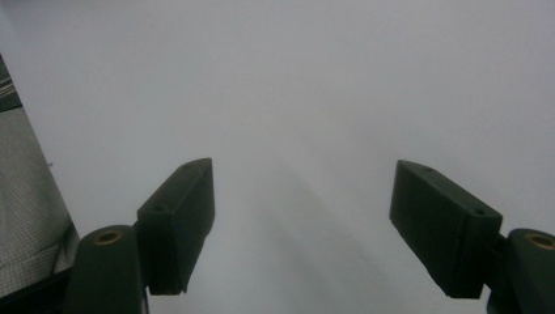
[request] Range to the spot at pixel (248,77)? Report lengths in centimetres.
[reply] It's about 24.1 cm away.
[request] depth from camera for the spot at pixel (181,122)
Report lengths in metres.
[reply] The camera is 0.221 m from the spot at pixel (181,122).
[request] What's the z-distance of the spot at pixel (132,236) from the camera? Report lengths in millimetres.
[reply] Depth: 66 mm.
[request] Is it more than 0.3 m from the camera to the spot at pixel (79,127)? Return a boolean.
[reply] False
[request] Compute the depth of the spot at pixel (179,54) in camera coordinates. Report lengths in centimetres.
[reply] 25.7 cm, roughly.
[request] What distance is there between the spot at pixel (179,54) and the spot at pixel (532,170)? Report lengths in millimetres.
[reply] approx 290 mm
